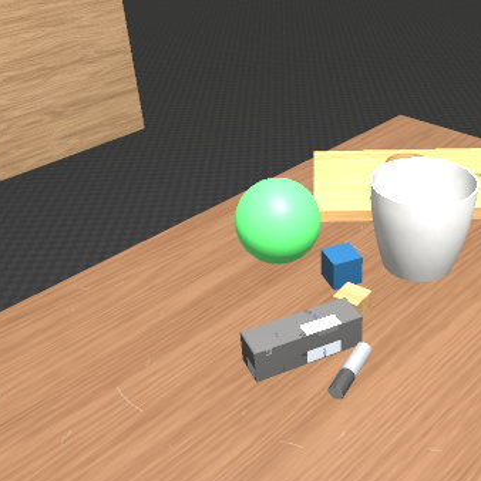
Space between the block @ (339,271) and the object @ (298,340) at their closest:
4 centimetres
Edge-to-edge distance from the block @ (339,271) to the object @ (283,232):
1 centimetre
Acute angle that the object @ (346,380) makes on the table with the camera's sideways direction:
58 degrees
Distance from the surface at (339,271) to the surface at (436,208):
8 centimetres
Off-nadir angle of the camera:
58 degrees
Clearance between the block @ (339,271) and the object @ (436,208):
2 centimetres
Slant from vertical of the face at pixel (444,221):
4 degrees
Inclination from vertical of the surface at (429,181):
5 degrees
